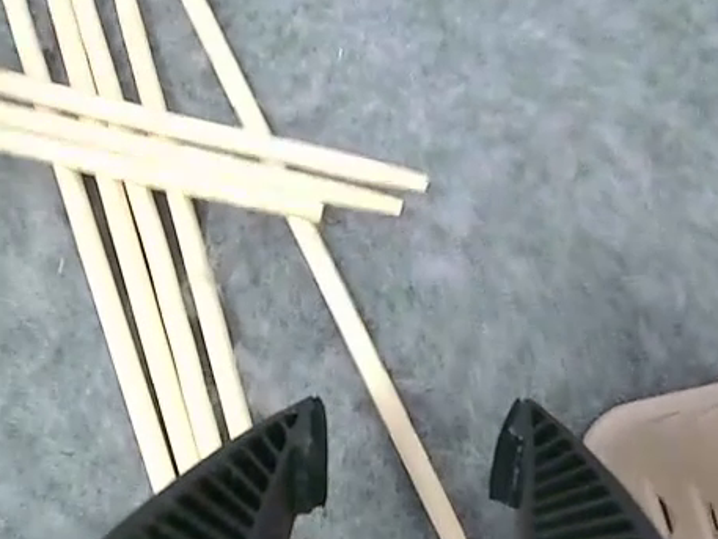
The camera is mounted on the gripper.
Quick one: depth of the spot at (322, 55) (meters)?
It's roughly 0.197 meters from the lens.

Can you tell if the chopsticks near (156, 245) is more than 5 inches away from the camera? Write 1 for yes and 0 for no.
1

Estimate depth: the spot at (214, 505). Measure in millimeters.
Roughly 99 millimeters from the viewpoint.

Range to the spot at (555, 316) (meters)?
Depth: 0.186 meters.

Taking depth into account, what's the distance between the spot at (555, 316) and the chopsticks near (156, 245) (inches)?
Looks like 4.1 inches.

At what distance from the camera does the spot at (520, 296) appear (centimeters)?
About 18.6 centimeters from the camera.

